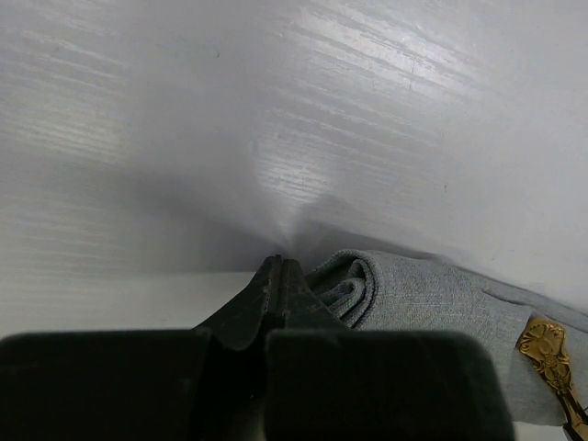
The golden utensil seen at (548, 354) or the case seen at (413, 293), which one's closer?
The case is closer to the camera.
What's the z-distance of the point at (445, 382) from the camera? In cm, please. Round it.
3 centimetres or so.
Are the camera and the point at (305, 333) separated by more than 2 centimetres?
Yep.
Give me the difference in range between the point at (565, 280) and the point at (138, 219), the first being farther. In cm, please. Round it.
Around 9 centimetres, I think.
Tell me: the point at (418, 235) or the point at (503, 80), which is nearer the camera?
The nearer one is the point at (503, 80).
For this image, determine the depth of the point at (7, 313). In cm, please. Round it.
Its depth is about 13 centimetres.
